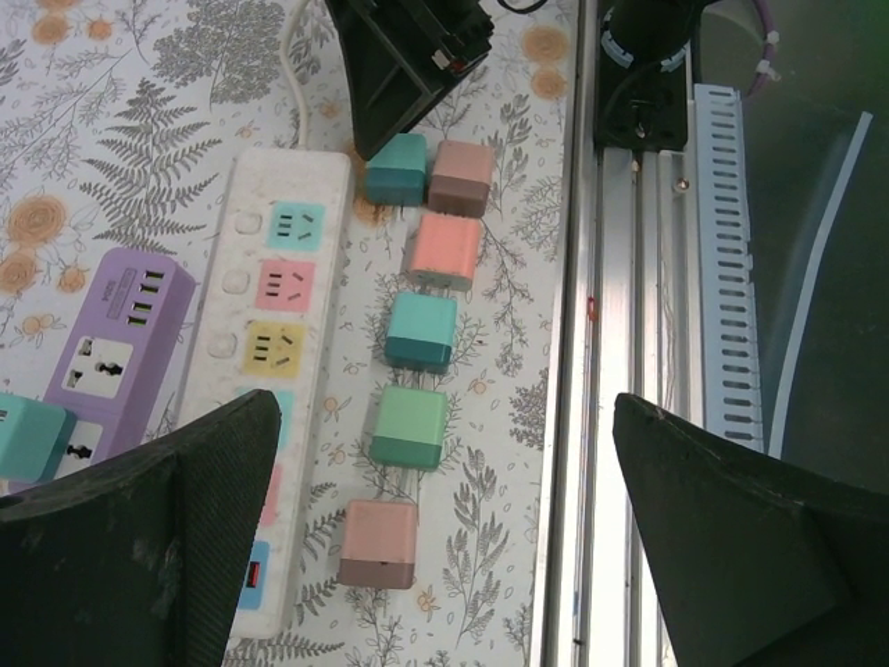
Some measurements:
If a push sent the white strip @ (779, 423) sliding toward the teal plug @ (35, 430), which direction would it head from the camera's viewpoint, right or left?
left
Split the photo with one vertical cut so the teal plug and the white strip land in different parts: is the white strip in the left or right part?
right
